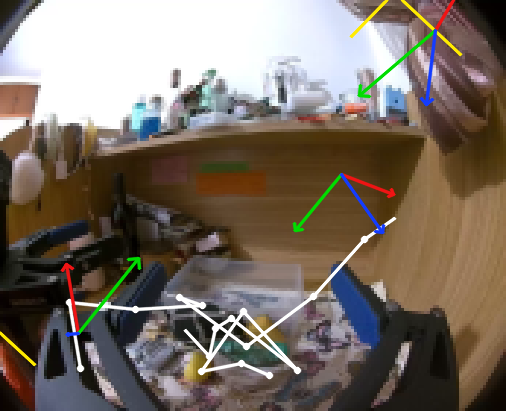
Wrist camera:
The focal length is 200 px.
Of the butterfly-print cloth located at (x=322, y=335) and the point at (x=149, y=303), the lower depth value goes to the point at (x=149, y=303).
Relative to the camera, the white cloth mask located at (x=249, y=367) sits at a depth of 19.6 centimeters.
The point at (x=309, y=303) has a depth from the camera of 37.4 centimeters.
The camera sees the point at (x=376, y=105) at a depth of 31.8 centimeters.
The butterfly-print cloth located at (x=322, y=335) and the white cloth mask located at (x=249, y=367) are 15.5 centimeters apart.
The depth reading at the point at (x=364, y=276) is 44.8 centimeters.
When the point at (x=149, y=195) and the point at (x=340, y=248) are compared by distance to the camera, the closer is the point at (x=340, y=248).
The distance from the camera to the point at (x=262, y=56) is 44.7 centimeters.
